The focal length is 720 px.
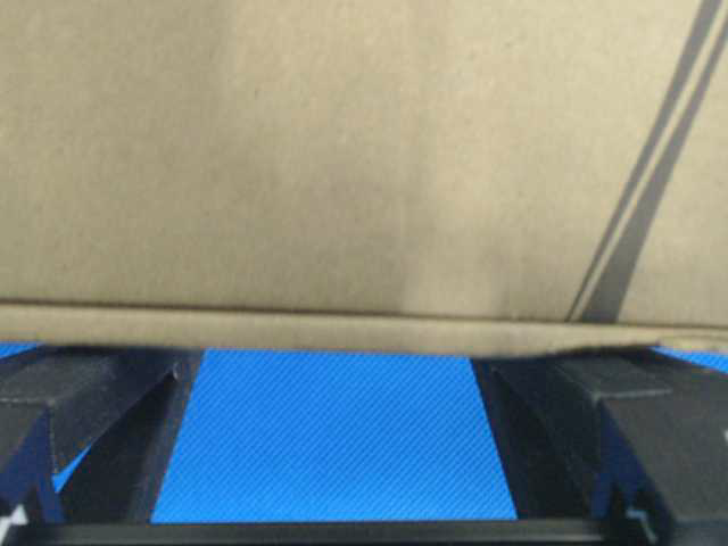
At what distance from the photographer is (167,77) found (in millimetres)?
81

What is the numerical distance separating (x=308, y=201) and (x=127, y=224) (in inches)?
0.83

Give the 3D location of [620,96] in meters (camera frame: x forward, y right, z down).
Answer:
(0.089, 0.033, -0.021)

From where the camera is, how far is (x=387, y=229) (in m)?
0.085

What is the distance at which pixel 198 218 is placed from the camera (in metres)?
0.084

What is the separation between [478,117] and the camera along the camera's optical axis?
0.083 meters

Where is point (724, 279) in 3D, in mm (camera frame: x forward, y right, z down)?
(88, 46, 1)

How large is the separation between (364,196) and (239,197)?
1.4 centimetres

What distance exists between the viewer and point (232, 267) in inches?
3.42

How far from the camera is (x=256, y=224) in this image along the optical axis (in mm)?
84

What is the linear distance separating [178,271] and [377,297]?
27mm

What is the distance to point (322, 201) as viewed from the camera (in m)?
0.084

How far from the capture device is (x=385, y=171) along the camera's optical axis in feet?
0.275

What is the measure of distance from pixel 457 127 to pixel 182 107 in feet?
0.103

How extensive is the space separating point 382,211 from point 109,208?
32 mm

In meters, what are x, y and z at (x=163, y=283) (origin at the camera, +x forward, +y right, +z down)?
(0.098, -0.025, 0.002)

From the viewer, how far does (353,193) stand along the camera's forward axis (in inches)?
3.31
